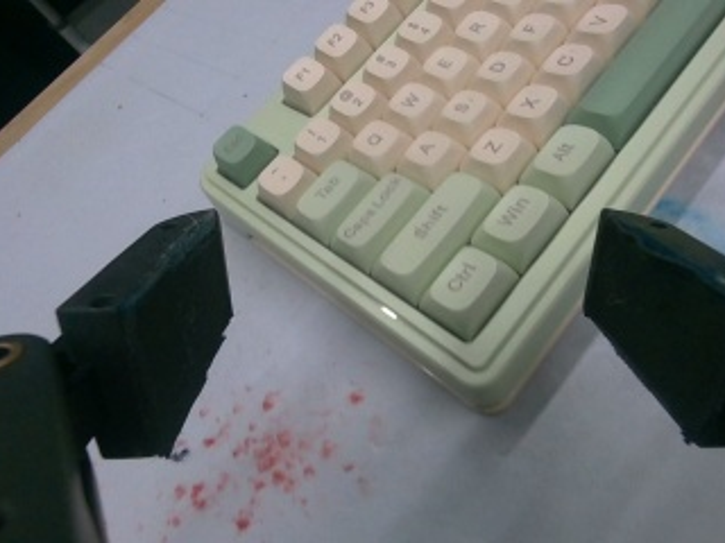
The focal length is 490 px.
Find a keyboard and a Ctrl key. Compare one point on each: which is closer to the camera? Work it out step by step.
Keyboard: pixel (472, 118), depth ≈ 15.4 cm
Ctrl key: pixel (474, 283), depth ≈ 12.7 cm
Comparison: 12.7 < 15.4
Closer to the camera: Ctrl key
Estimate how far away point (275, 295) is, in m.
0.188
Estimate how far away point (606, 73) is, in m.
0.147
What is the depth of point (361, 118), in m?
0.170
